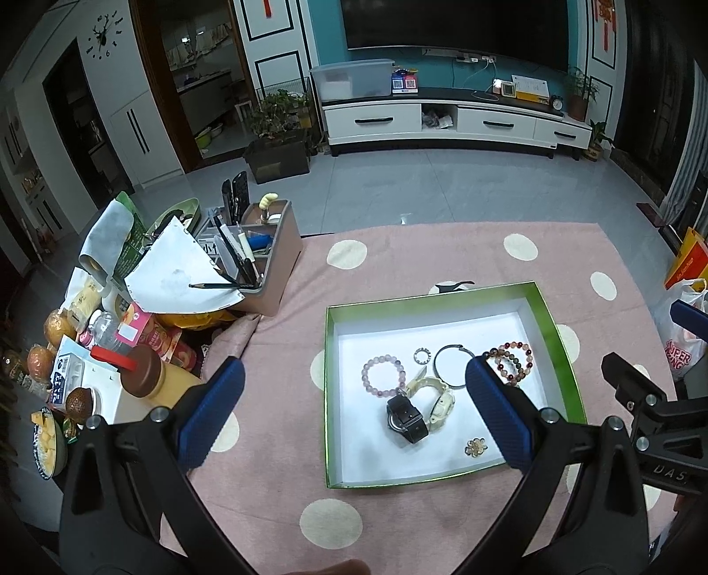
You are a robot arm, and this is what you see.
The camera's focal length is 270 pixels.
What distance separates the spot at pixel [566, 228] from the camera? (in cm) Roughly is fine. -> 45
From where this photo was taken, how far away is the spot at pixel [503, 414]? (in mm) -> 71
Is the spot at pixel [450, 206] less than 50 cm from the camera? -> no
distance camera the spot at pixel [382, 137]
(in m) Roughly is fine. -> 1.58
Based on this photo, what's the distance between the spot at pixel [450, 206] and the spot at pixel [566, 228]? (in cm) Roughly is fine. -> 85
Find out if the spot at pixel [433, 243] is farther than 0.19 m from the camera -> yes
